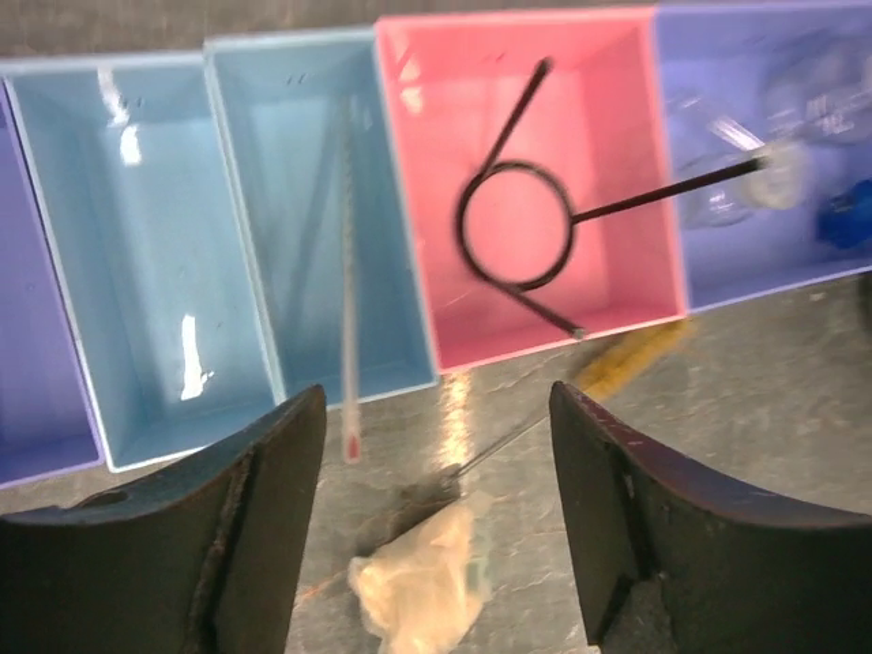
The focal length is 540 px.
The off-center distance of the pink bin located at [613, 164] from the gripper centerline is 108 millimetres to the right.
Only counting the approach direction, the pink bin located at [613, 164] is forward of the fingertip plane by 209 millimetres.
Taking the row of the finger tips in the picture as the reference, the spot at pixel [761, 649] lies below it.
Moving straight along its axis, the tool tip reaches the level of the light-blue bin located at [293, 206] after 166 millimetres.
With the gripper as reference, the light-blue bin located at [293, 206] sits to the left.
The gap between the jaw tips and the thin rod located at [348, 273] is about 178 millimetres.
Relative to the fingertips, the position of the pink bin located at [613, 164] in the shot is higher.
